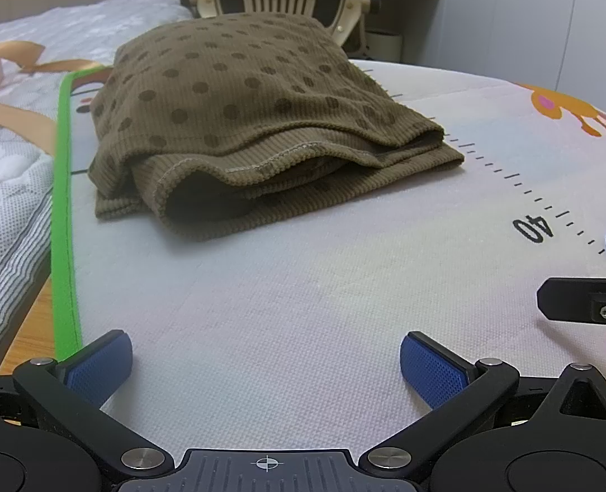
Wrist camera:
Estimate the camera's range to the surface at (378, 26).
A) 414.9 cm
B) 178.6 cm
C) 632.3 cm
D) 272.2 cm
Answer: B
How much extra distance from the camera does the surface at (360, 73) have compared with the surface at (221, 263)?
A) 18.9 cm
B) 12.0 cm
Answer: B
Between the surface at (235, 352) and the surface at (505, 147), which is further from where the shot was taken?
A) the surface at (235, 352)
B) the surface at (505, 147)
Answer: B
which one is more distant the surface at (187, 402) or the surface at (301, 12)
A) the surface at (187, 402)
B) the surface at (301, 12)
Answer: B
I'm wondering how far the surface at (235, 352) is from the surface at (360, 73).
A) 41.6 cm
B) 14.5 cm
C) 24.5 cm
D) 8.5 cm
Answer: C
